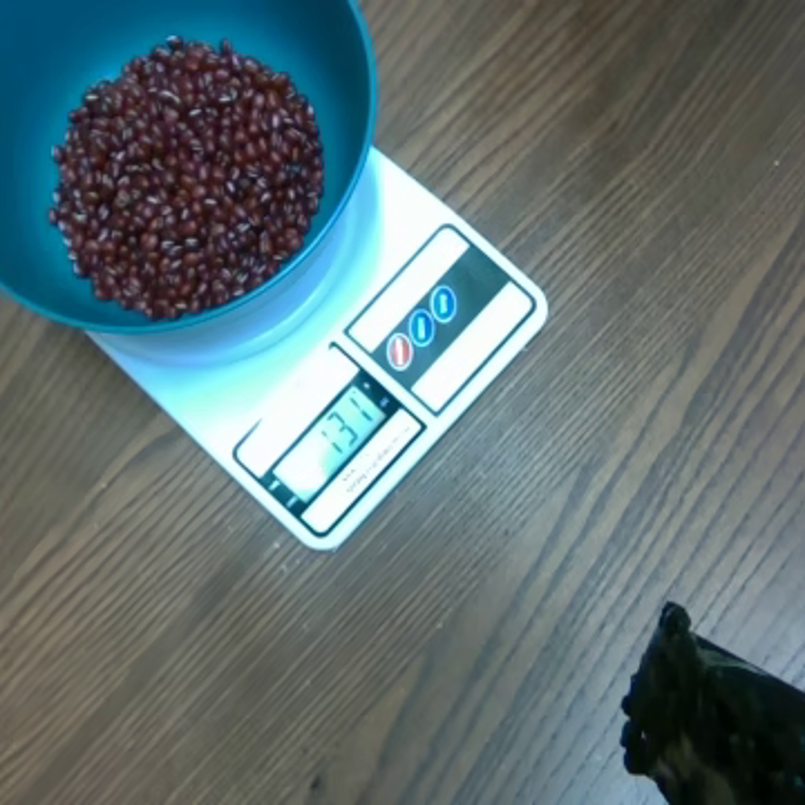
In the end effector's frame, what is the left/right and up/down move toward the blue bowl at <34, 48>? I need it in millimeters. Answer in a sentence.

Go 112 millimetres left and 73 millimetres up.

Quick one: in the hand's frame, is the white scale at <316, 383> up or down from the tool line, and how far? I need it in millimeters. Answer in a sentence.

It's 61 millimetres down.

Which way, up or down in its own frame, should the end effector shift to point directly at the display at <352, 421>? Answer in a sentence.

You'd move down.

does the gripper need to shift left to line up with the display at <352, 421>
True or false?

False.

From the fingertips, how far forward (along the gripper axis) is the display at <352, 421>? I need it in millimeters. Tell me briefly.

213 millimetres ahead.

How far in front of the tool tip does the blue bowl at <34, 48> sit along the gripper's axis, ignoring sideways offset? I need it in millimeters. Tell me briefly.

265 millimetres.

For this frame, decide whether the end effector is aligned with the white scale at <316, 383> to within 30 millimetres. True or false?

False.

